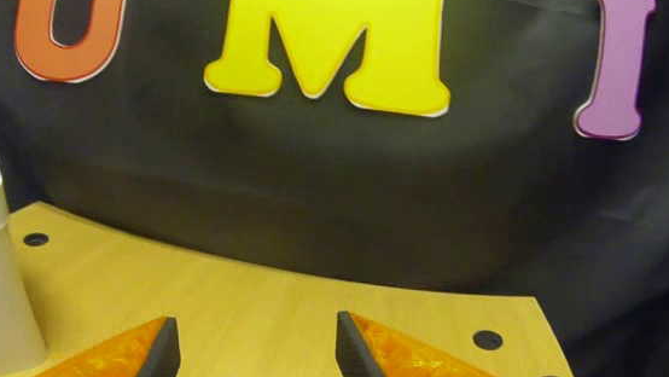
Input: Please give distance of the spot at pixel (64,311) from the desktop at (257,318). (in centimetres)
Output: Approx. 29.6 cm.
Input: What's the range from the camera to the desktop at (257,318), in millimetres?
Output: Approx. 551 mm.
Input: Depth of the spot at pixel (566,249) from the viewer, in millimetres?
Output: Approx. 595 mm.
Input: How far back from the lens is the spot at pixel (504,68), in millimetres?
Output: Approx. 459 mm.
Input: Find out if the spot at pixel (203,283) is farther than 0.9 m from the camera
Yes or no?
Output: No.
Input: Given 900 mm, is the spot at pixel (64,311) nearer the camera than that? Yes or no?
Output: Yes.
